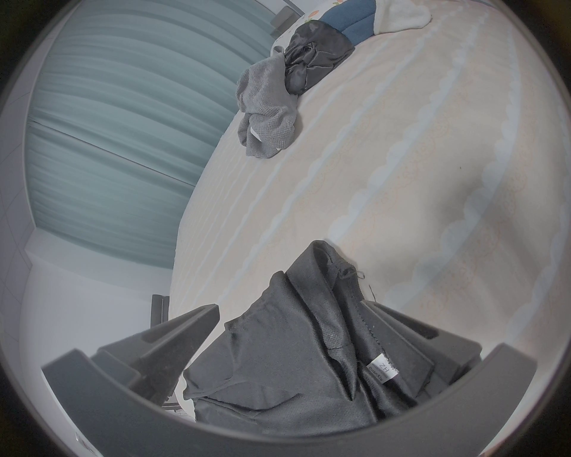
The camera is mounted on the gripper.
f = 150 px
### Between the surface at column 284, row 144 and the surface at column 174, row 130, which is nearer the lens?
the surface at column 284, row 144

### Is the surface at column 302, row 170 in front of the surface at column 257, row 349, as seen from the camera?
no

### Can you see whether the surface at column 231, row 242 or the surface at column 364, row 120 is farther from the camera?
the surface at column 231, row 242

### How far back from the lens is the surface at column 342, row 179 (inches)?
5.8 inches

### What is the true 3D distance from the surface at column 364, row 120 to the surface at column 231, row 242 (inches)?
11.2 inches

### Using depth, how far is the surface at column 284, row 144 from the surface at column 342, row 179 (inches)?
5.4 inches

